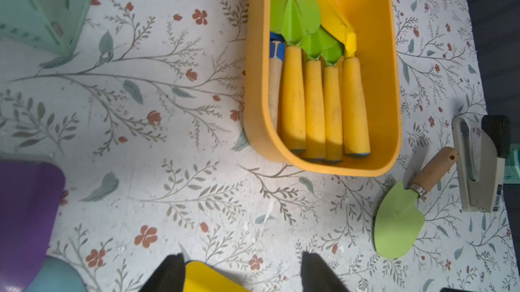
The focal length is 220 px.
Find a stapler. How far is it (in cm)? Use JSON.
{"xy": [480, 188], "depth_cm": 34.9}
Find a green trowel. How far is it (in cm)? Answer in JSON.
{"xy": [398, 224], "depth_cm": 28.4}
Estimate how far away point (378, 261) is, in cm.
27.3
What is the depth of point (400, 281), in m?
0.284
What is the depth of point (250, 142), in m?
0.212
